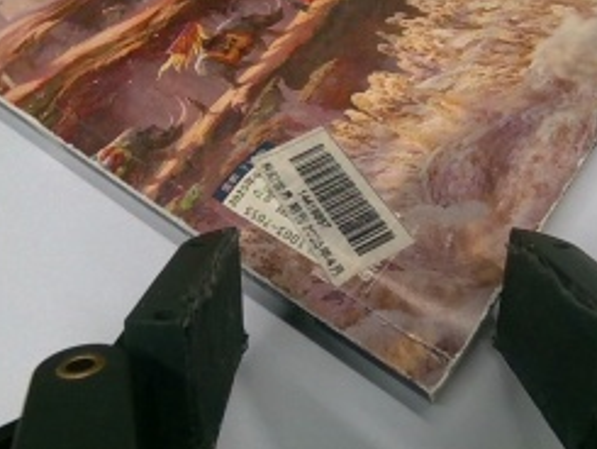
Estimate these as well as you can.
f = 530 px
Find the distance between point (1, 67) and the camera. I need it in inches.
Around 7.1 in.

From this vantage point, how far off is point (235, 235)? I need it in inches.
About 3.9 in from the camera.

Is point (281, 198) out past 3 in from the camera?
yes

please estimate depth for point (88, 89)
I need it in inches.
Depth: 6.7 in.

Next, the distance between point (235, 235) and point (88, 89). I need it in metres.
Straight line: 0.100 m.

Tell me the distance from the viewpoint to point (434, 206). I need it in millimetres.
The depth is 136 mm.

